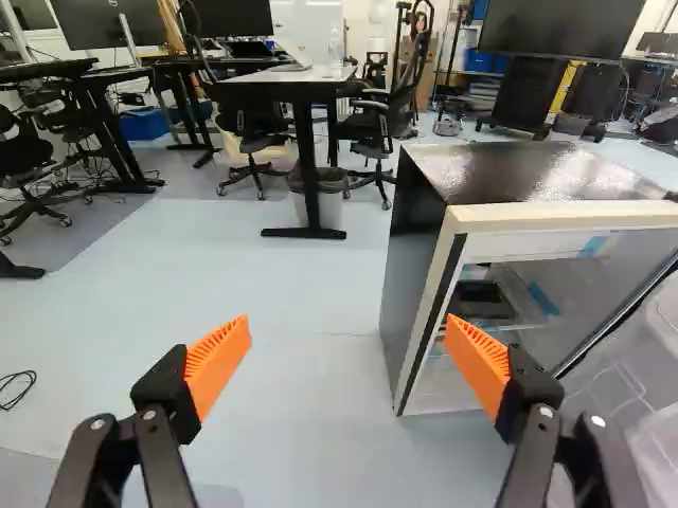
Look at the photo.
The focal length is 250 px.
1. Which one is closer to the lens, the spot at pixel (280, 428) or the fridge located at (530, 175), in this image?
The fridge located at (530, 175) is the nearer one.
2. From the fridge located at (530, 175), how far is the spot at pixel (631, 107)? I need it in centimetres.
Straight line: 626.9 centimetres.
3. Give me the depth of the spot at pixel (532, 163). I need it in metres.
The camera is 0.541 metres from the spot at pixel (532, 163).
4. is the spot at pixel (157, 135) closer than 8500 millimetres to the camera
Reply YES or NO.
YES
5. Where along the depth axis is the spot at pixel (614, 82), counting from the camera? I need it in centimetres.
Roughly 309.1 centimetres.
